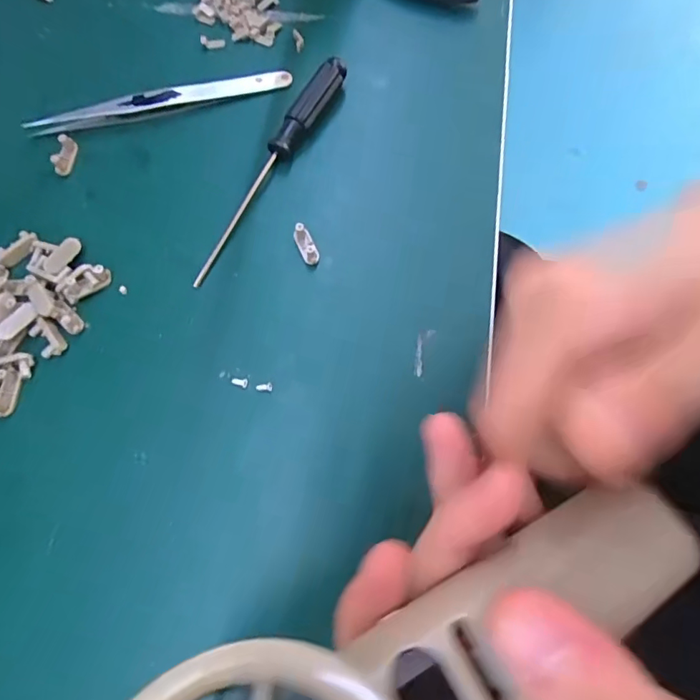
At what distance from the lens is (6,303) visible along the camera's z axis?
0.695ft

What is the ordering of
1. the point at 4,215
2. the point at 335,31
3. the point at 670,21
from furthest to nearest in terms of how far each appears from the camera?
the point at 670,21
the point at 335,31
the point at 4,215

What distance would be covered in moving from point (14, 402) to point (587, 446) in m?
0.212

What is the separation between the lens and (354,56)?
0.265 meters

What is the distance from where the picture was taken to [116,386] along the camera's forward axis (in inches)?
8.52

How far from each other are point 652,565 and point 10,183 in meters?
0.303

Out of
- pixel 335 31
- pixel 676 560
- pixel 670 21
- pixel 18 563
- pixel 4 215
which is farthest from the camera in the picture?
pixel 670 21

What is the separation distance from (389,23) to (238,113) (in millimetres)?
100

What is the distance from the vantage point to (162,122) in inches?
9.86

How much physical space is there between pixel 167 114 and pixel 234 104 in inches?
1.31

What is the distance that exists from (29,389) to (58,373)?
0.040 ft

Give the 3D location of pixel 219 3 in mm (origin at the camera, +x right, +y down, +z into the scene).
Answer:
(-71, -189, 274)

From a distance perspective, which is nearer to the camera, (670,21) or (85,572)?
(85,572)

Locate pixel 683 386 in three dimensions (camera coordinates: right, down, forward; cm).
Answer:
(8.2, 0.9, 12.3)

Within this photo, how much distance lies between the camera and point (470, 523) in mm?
125

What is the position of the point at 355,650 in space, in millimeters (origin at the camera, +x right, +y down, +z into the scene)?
(1, 66, 111)

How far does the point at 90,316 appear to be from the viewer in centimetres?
22.0

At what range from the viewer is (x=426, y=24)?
28.0 centimetres

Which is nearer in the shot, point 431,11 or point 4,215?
point 4,215

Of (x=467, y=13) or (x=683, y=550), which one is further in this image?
(x=467, y=13)

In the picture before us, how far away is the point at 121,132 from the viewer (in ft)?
0.824

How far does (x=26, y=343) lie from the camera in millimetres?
212

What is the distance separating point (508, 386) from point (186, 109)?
211 mm
